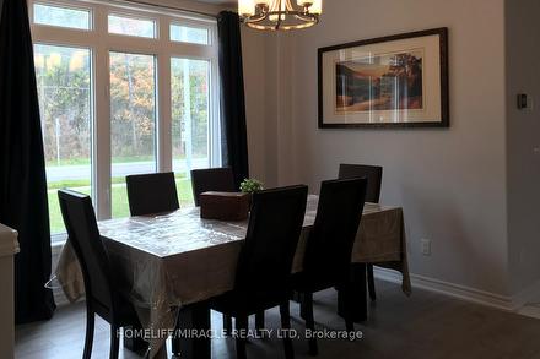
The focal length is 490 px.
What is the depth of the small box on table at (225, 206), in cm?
303.3
